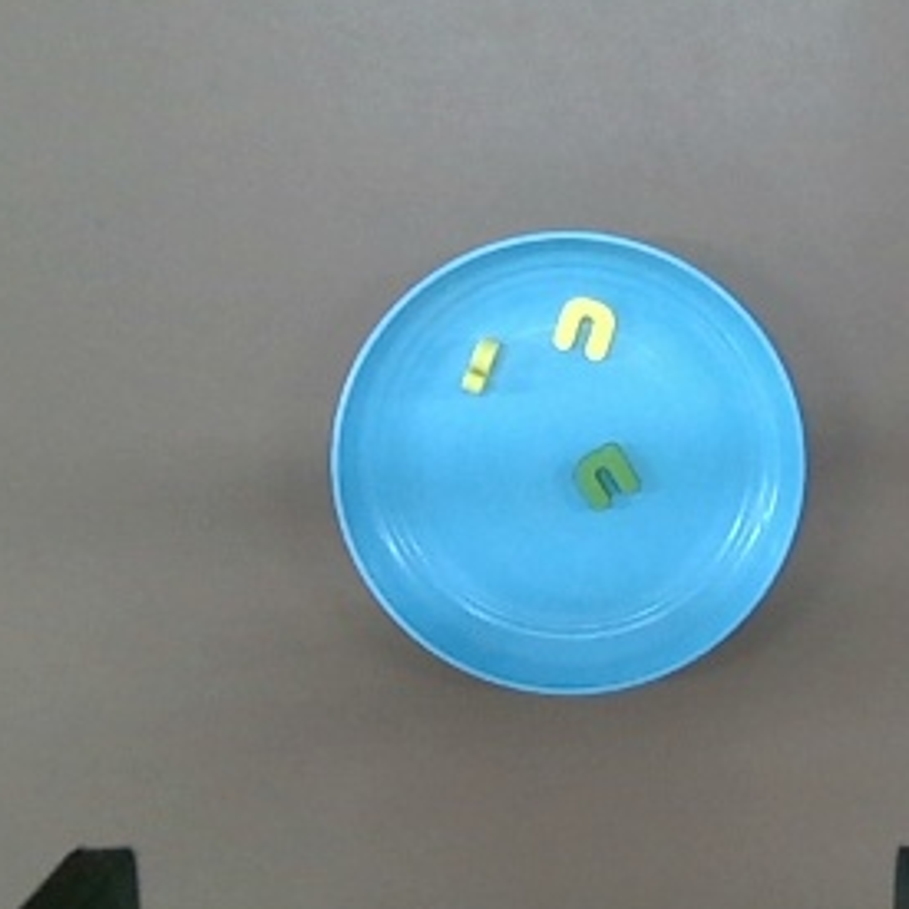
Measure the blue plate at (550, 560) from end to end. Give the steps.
Physical span ≈ 19.7 cm
Edge pixels: (332, 464), (804, 464)
Span in pixels = 804 - 332 = 472 px
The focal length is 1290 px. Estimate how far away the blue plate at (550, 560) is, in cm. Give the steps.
Distance = focal length × physical span / span in pixels = 1290 × 19.7 / 472 = 53.8 cm
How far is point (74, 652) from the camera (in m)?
0.57
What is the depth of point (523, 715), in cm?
57.8
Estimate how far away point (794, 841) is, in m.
0.59
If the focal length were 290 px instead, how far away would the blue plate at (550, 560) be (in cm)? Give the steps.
Distance = focal length × physical span / span in pixels = 290 × 19.7 / 472 = 12.1 cm
